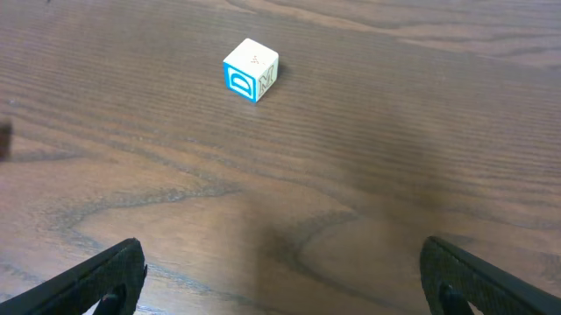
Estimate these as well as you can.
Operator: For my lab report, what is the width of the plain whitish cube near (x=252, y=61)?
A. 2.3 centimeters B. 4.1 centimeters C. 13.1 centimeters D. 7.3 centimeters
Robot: B
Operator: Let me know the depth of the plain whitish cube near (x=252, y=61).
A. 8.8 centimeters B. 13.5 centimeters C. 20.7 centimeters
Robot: C
